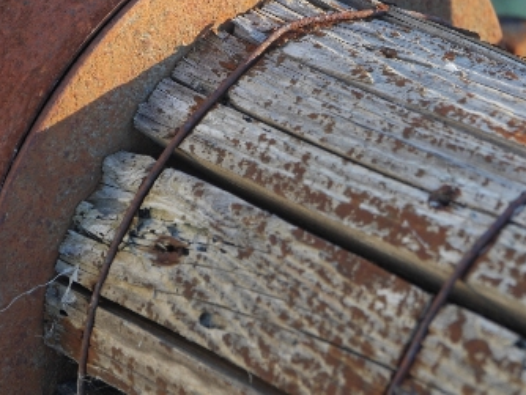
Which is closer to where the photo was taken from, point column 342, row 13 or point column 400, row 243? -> point column 400, row 243
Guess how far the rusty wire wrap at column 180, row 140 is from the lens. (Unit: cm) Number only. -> 70
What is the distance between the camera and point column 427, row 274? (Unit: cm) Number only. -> 65
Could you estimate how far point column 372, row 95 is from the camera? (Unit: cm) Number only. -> 71
